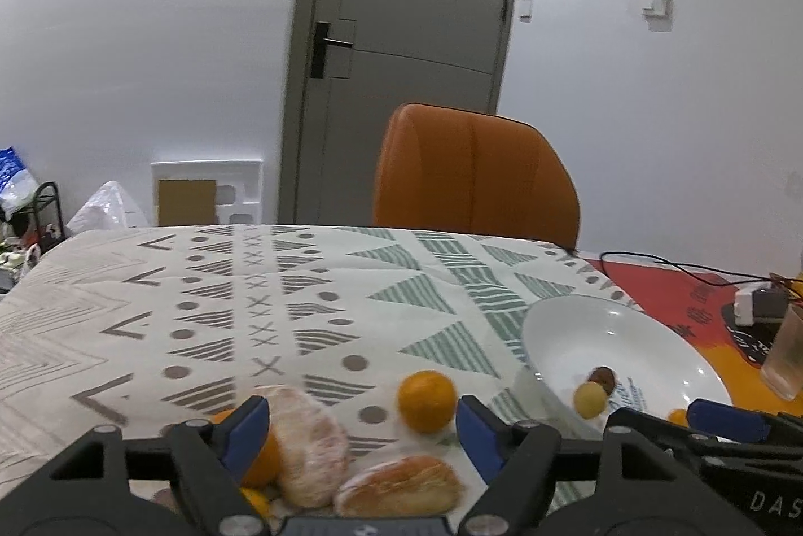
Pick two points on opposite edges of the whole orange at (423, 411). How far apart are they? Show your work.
Actual size ≈ 4.2 cm
Edges: (418, 435), (433, 370)
Size in the image = sqrt((433 - 418)^2 + (435 - 370)^2) = 67 px
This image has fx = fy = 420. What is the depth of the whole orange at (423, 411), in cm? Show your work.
Distance = focal length * actual size / size in the image = 420 * 4.2 / 67 = 26.3 cm
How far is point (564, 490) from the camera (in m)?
0.21
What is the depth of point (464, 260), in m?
0.48
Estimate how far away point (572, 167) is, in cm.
122.5
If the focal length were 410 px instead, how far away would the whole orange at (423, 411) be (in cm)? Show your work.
Distance = focal length * actual size / size in the image = 410 * 4.2 / 67 = 25.7 cm
